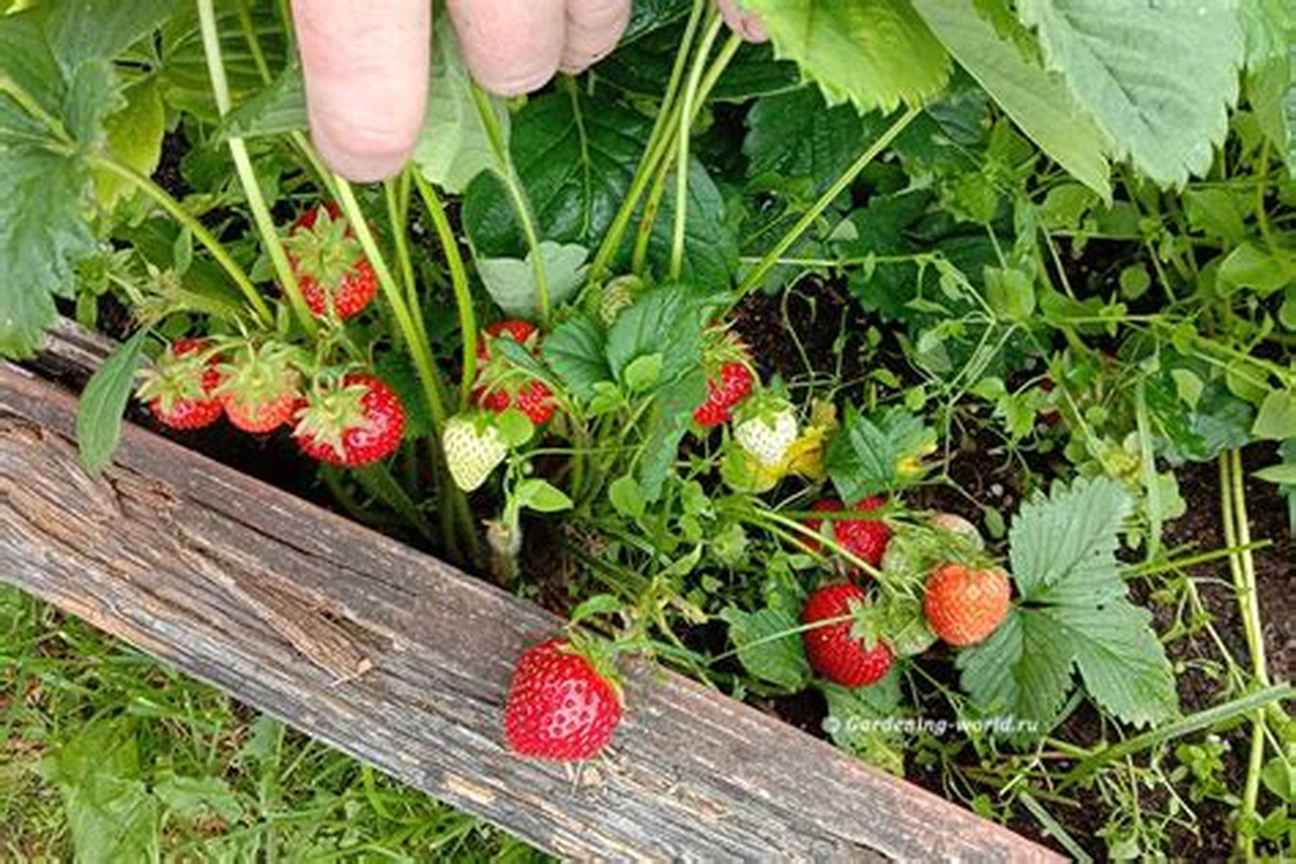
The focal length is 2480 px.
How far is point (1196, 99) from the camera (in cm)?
49.6
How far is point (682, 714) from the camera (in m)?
0.66
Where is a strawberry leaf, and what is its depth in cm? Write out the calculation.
Pixel: (1021, 673)
Endpoints: (1015, 739), (1023, 611)
Span in pixels = sqrt((1023 - 1015)**2 + (739 - 611)**2) = 128 px
Actual span ~ 3.7 cm
Depth = focal length * actual span / span in pixels = 2480 * 3.7 / 128 = 71.7 cm
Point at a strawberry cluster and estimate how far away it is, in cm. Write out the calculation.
Pixel: (288, 370)
Endpoints: (170, 427), (375, 291)
Span in pixels = sqrt((375 - 170)**2 + (427 - 291)**2) = 246 px
Actual span ~ 6.3 cm
Depth = focal length * actual span / span in pixels = 2480 * 6.3 / 246 = 63.5 cm
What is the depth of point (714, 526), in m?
0.73
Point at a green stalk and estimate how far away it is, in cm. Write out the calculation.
Pixel: (419, 362)
Endpoints: (345, 181), (477, 556)
Span in pixels = sqrt((477 - 345)**2 + (556 - 181)**2) = 398 px
Actual span ~ 11.3 cm
Depth = focal length * actual span / span in pixels = 2480 * 11.3 / 398 = 70.4 cm
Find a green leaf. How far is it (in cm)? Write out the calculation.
Pixel: (559, 173)
Endpoints: (474, 247), (635, 113)
Span in pixels = sqrt((635 - 474)**2 + (247 - 113)**2) = 209 px
Actual span ~ 5.9 cm
Depth = focal length * actual span / span in pixels = 2480 * 5.9 / 209 = 70.0 cm
